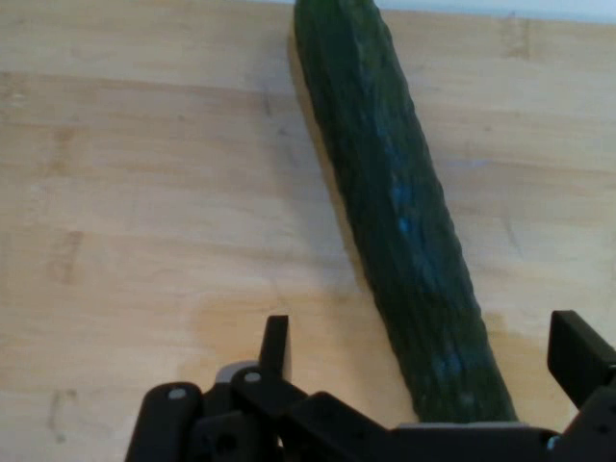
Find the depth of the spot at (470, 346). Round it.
The spot at (470, 346) is at a depth of 21 cm.

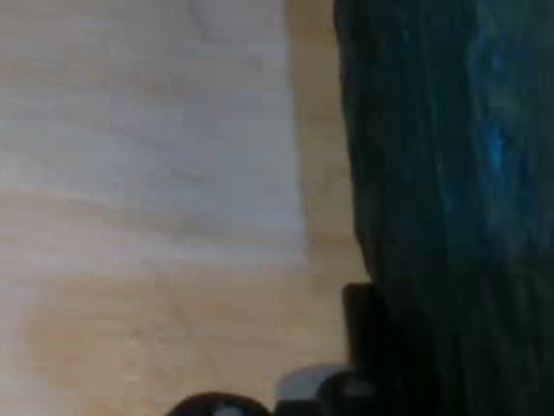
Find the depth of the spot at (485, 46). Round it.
The spot at (485, 46) is at a depth of 15 cm.

